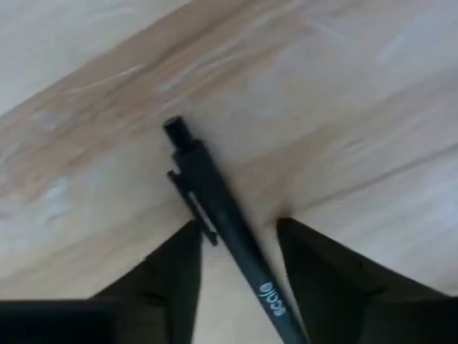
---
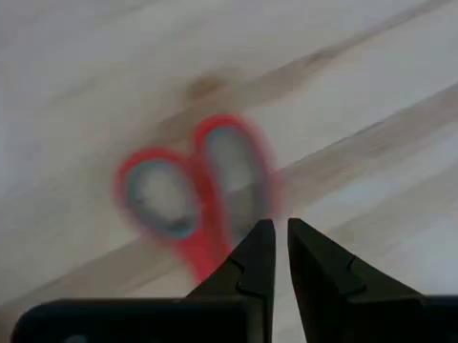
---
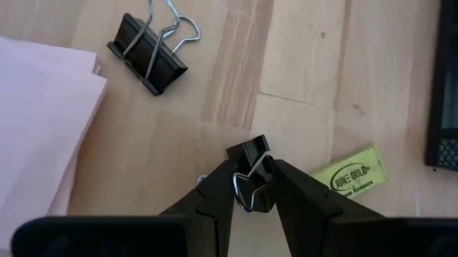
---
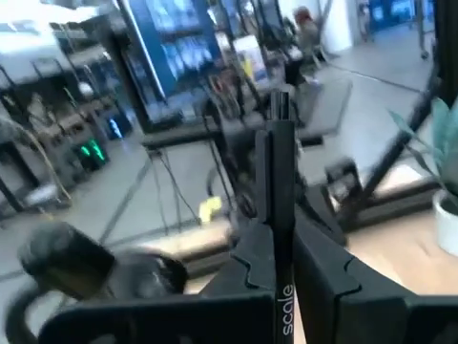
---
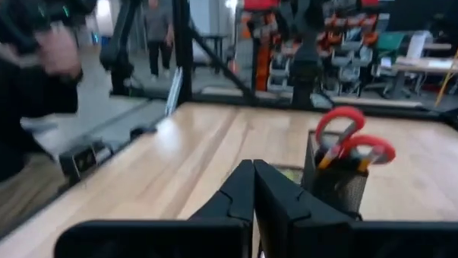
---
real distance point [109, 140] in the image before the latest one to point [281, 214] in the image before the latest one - 523 cm
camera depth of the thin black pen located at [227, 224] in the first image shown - 7 cm
